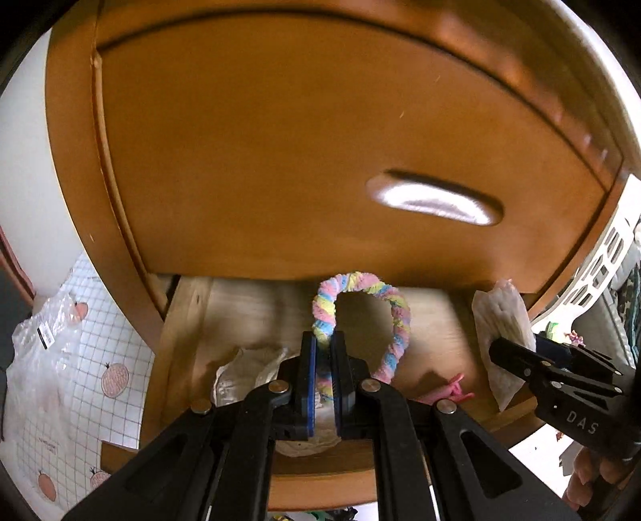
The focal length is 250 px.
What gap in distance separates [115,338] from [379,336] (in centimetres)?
49.9

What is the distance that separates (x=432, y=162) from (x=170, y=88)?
0.128 m

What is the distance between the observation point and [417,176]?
0.112 meters

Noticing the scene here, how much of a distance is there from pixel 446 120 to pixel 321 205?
0.078 metres

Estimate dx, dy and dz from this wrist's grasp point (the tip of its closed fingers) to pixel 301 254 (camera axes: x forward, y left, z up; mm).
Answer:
(17, 10, 46)

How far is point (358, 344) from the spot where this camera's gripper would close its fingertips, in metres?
0.133

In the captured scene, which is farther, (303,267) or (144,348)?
(144,348)

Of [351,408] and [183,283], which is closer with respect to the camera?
[351,408]

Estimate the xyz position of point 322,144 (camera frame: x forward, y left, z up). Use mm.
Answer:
(99, -2, 57)

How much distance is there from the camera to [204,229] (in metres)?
0.127

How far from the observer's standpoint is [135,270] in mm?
135

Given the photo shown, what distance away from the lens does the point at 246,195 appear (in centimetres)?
11.5

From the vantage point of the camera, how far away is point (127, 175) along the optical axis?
9.3cm

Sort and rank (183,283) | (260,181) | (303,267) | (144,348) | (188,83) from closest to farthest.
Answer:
(188,83)
(260,181)
(303,267)
(183,283)
(144,348)

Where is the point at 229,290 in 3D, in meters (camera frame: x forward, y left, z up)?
(0.270, 0.102, -0.020)

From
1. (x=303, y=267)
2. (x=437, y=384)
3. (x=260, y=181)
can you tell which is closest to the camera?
(x=260, y=181)

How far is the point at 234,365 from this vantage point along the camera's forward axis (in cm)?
19.7

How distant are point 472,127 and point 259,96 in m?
0.101

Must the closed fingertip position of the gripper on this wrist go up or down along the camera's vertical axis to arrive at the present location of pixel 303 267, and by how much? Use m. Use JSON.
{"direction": "up", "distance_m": 0.038}

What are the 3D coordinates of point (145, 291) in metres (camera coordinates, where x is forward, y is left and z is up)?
(0.152, 0.130, -0.014)

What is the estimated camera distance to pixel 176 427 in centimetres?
5.5

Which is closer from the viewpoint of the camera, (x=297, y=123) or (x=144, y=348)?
(x=297, y=123)

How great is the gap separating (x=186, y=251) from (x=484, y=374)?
0.329m

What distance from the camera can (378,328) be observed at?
0.878 ft

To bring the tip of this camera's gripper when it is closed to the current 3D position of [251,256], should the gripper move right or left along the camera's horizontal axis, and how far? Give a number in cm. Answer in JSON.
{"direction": "left", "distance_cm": 4.0}

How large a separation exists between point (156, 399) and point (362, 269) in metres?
0.167

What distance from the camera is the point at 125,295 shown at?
0.152 m
